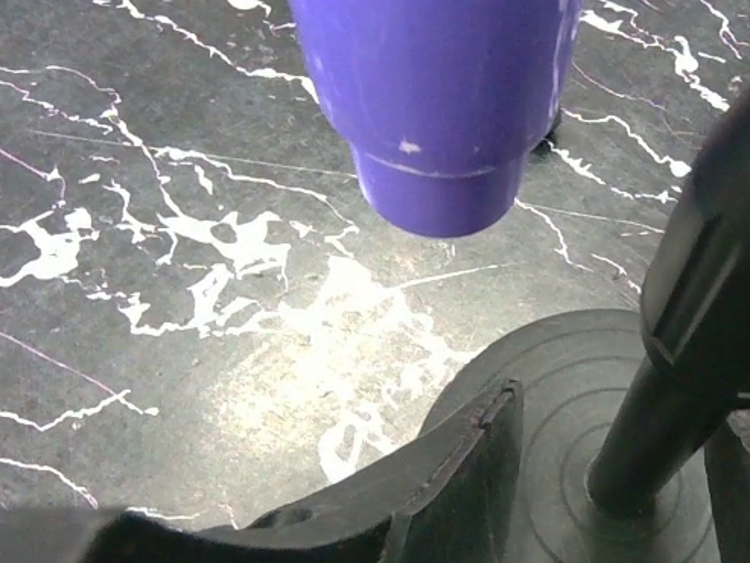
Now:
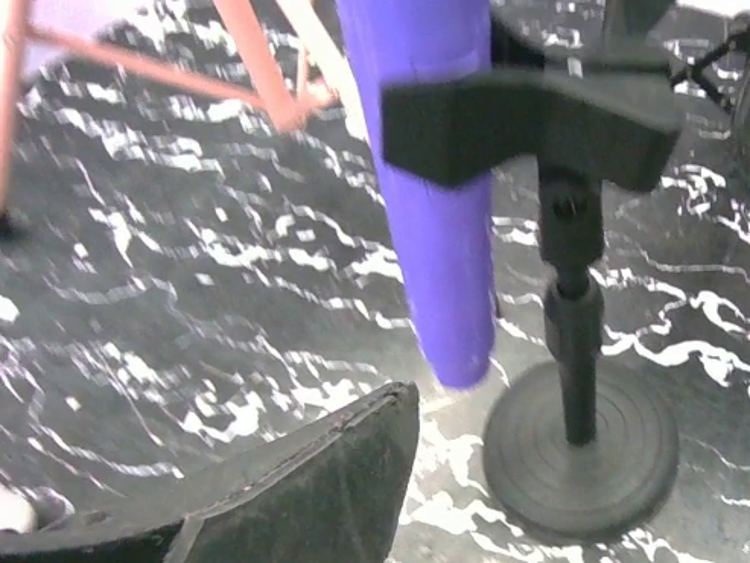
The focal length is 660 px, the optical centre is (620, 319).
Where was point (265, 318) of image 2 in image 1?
[124, 75]
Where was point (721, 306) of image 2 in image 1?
out of view
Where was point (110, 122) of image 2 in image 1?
out of view
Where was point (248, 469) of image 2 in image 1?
on the gripper
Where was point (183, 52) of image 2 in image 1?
out of view
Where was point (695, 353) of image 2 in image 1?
out of view
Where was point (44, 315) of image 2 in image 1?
out of view
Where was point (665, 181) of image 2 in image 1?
out of view
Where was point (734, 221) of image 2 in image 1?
out of view
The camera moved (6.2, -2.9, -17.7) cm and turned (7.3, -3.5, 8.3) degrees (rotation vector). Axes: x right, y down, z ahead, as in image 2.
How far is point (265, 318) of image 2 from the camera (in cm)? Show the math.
Same point in image 1: (124, 75)
Lens distortion: too large to triangulate
Estimated depth ≈ 41.7 cm
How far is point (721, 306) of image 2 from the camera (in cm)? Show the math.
Same point in image 1: out of view, so can't triangulate
Estimated depth ≈ 43.4 cm
